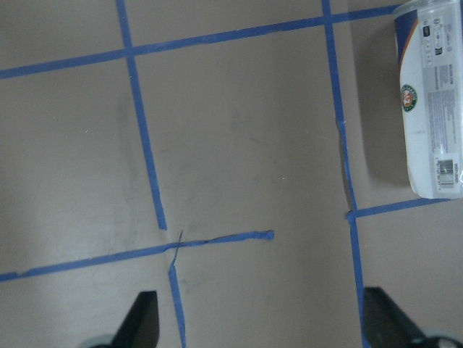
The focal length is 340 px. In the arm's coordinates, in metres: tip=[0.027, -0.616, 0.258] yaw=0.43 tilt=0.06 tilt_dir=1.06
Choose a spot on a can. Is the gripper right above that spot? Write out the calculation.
Can: pixel (428, 25)
Going straight down, the gripper lands at: (233, 207)
Offset right in the image ≈ 0.201 m
Offset up in the image ≈ 0.194 m
Image right, in the arm's axes = (cos(yaw), sin(yaw)) = (cos(0.43), sin(0.43)) = (0.909, 0.417)
Image up, in the arm's axes = (-sin(yaw), cos(yaw)) = (-0.417, 0.909)
Move = offset right * image right + offset up * image up = 0.201 * (0.909, 0.417) + 0.194 * (-0.417, 0.909) = (0.102, 0.260) m
Goal = tip + move = (0.027, -0.616) + (0.102, 0.260) = (0.129, -0.356) m
Length of the move = sqrt(0.102^2 + 0.260^2) = 0.279 m
Lined up (within 0.02 m)? 0.279 >= 0.02, so no
